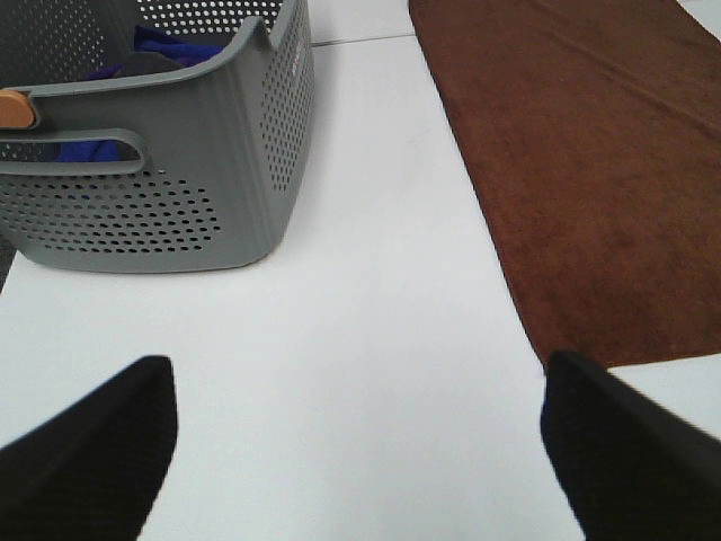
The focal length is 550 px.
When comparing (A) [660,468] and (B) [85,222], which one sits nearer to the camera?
(A) [660,468]

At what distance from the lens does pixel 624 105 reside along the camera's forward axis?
58.6cm

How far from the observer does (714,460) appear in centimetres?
7.8

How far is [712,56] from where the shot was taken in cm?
63.7

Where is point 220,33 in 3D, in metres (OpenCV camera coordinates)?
(-0.166, -0.255, 0.672)

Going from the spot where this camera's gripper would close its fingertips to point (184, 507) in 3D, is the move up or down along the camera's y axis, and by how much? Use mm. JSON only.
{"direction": "down", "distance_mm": 132}

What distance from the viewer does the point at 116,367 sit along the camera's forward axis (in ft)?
1.376

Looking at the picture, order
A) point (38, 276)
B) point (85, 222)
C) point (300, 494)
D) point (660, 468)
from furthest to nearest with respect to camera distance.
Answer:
point (38, 276) > point (85, 222) > point (300, 494) > point (660, 468)

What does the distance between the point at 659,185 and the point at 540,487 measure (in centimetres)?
30.6

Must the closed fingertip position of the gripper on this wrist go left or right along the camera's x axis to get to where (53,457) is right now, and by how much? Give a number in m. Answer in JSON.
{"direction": "left", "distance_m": 0.042}

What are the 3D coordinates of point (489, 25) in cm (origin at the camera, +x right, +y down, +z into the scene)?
(16.6, -28.0, 71.1)

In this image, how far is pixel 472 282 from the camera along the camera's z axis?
1.481 ft

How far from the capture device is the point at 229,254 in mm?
453

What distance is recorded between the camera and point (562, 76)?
628mm

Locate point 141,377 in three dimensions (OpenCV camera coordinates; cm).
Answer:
(-4.0, 2.4, 10.3)

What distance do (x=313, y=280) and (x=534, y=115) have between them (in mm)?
302

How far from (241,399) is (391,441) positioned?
11.0cm

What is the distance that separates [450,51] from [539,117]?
16.0cm

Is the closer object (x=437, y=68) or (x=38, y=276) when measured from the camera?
(x=38, y=276)

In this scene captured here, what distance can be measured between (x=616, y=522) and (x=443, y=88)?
58.2 cm

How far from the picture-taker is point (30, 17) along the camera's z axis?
52.1cm

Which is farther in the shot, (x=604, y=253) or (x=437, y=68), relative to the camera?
(x=437, y=68)

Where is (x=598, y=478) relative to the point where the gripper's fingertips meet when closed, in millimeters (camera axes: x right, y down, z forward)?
(42, 9, -22)

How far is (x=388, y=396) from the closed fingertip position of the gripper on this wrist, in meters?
0.281

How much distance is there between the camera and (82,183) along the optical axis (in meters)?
0.385

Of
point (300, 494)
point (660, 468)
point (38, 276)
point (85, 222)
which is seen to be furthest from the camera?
point (38, 276)

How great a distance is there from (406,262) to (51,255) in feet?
0.962
